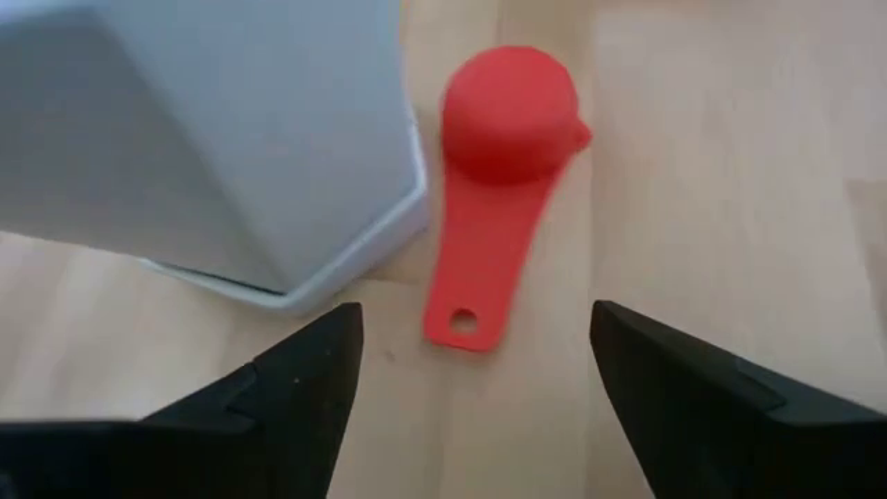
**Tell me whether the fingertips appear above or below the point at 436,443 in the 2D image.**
Above

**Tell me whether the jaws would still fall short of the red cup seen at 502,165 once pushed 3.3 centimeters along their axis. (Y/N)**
Y

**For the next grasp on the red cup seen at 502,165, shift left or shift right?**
Right

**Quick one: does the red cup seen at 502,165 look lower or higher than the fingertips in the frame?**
Higher

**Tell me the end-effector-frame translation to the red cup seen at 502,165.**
1.3 centimeters right, then 2.4 centimeters up, then 8.0 centimeters forward

